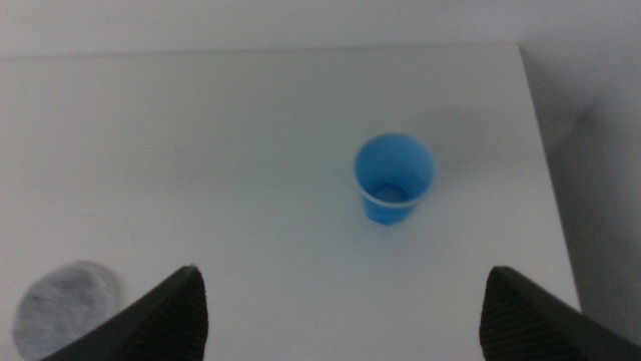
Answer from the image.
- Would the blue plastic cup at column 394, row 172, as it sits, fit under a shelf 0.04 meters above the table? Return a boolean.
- false
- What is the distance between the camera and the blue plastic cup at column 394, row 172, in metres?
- about 0.436 meters
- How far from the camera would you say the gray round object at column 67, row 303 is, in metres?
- about 0.413 meters
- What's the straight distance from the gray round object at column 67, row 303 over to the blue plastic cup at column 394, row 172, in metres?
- about 0.324 meters
